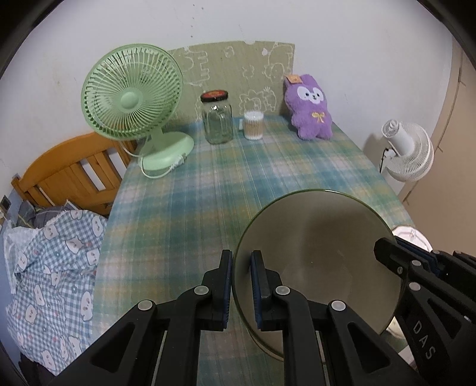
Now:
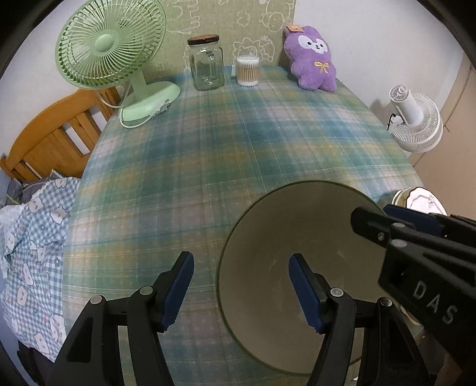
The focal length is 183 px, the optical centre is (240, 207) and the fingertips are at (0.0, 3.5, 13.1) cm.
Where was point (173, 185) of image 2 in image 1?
[197, 236]
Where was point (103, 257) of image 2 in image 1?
[137, 292]
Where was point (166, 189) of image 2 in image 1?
[191, 239]
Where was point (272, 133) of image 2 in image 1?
[276, 189]
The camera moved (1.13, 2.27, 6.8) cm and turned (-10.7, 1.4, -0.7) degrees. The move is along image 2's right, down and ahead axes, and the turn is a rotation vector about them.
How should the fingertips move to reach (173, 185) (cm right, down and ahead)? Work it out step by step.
Match in image 1: (197, 236)
Lens distortion: too large to triangulate
Depth by eye ≈ 24.4 cm
Right of the camera ≈ -9.3 cm
Down from the camera ≈ -3.1 cm
Offset = (right, down, depth) − fingertips = (-9.3, -3.1, 24.4) − (0.0, 3.5, 13.1) = (-9.3, -6.6, 11.3) cm
Would the fingertips close on that exact spot? no
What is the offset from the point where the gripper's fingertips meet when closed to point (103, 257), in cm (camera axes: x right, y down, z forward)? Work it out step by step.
Match in image 1: (137, 292)
Lens distortion: too large to triangulate
Depth by eye ≈ 19.3 cm
Right of the camera ≈ -18.7 cm
Down from the camera ≈ 7.0 cm
Offset = (right, down, depth) − fingertips = (-18.7, 7.0, 19.3) − (0.0, 3.5, 13.1) = (-18.7, 3.5, 6.2) cm
Would the fingertips close on that exact spot? no
